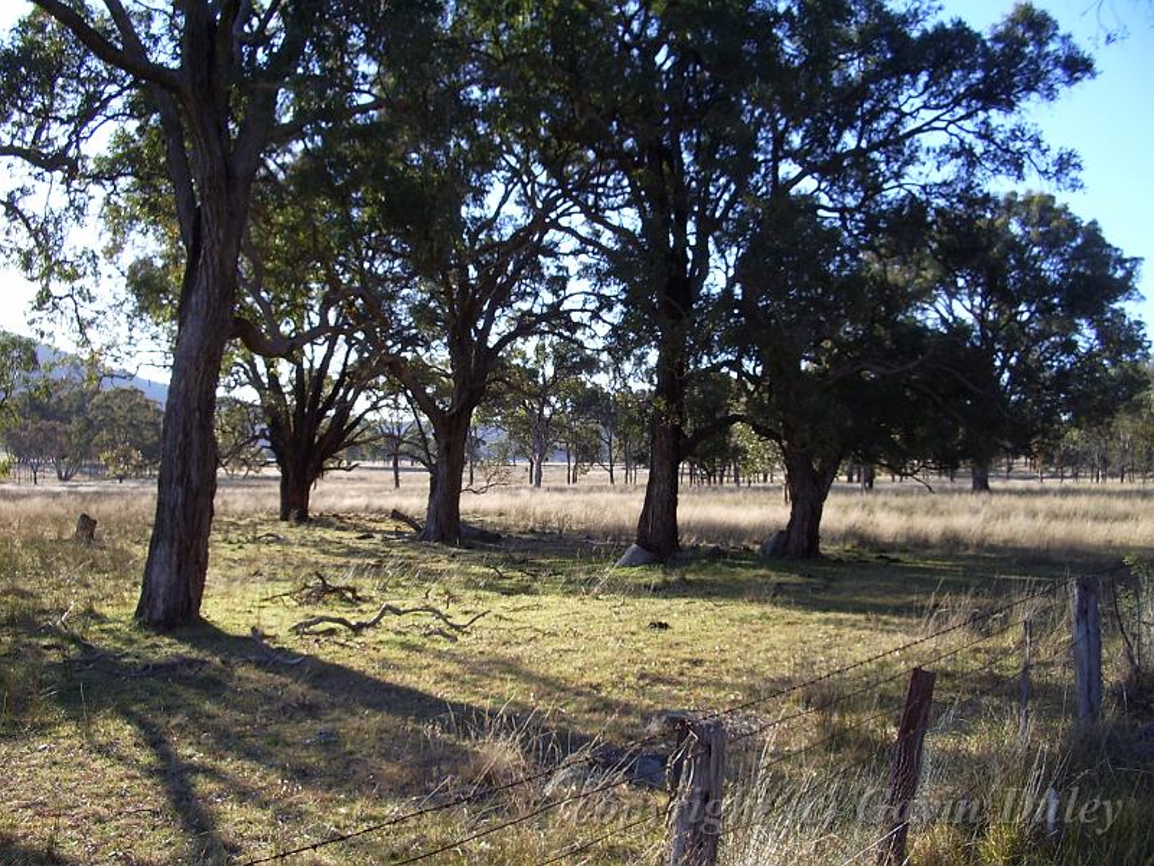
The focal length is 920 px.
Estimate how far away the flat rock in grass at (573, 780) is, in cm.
535.2
